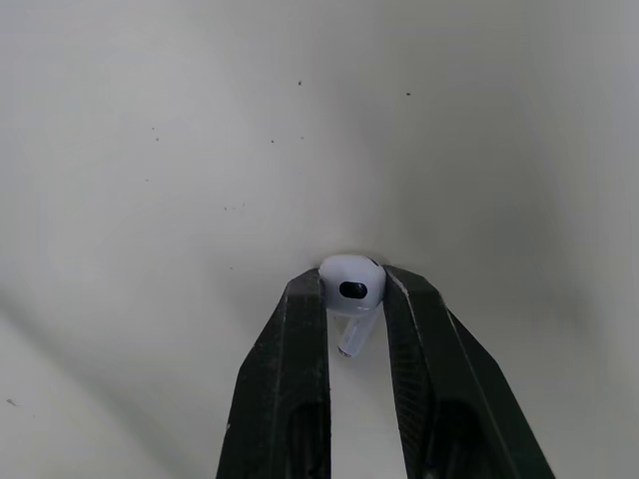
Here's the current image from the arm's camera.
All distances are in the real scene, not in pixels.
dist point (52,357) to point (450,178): 13.2 cm.
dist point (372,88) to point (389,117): 0.7 cm.
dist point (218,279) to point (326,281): 3.1 cm.
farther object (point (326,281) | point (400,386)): Point (326,281).
